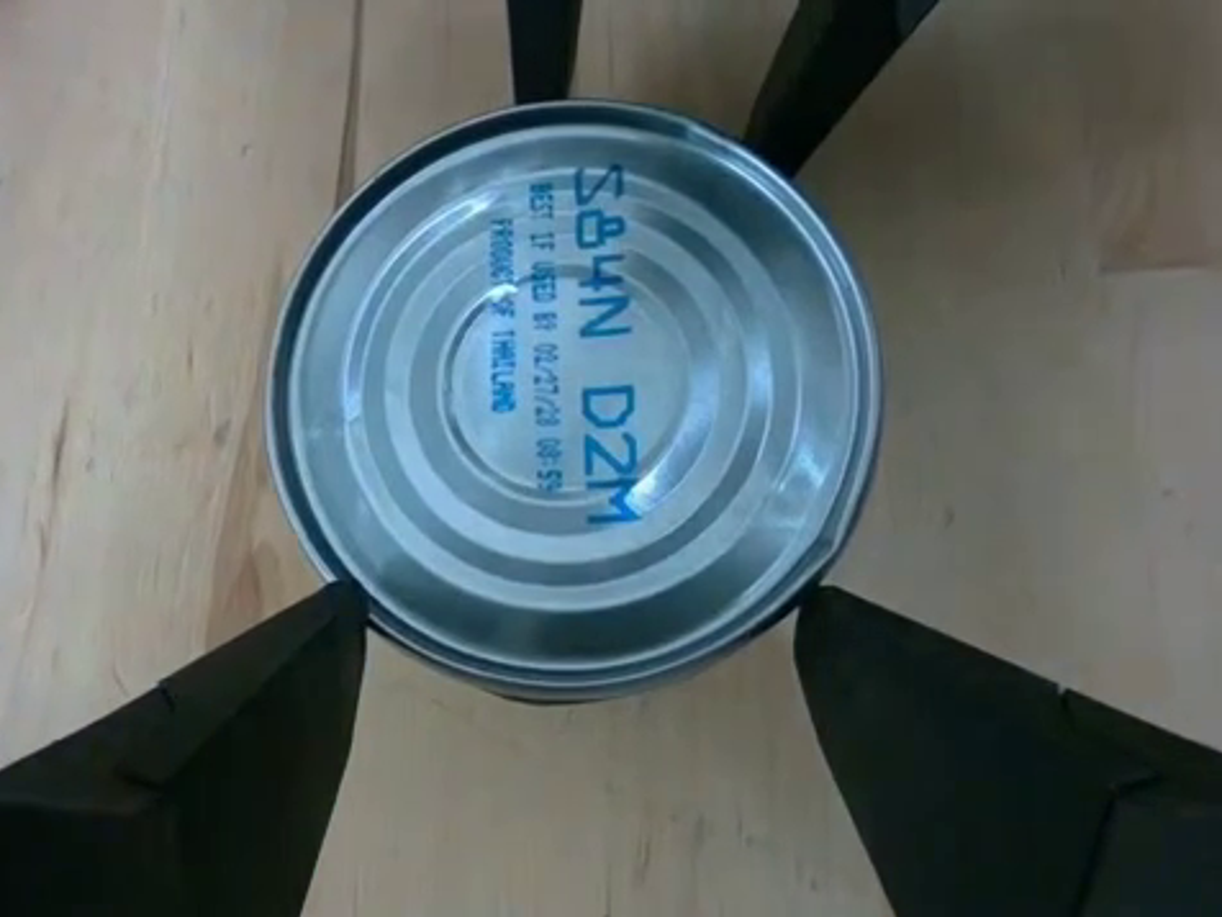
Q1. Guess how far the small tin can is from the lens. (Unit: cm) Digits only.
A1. 9.7

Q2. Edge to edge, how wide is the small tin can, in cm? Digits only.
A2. 6.9

